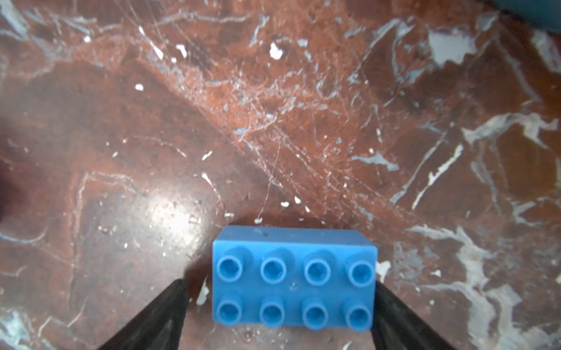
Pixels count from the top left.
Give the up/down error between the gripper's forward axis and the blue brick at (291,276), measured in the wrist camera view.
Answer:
21 mm up
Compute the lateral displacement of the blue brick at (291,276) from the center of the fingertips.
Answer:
8 mm right
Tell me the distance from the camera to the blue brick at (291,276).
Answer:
About 77 mm
